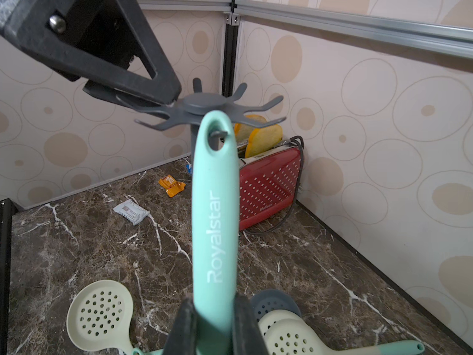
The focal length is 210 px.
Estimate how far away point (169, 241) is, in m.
0.53
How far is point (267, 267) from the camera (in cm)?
49.4
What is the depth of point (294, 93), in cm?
58.3
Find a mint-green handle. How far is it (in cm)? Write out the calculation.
Position in the image: (214, 164)
Opposite edges: (192, 244), (237, 244)
Span in pixels = 237 − 192 = 45 px
True span ≈ 1.9 cm
Distance = focal length × true span ÷ span in pixels = 210 × 1.9 ÷ 45 = 8.9 cm
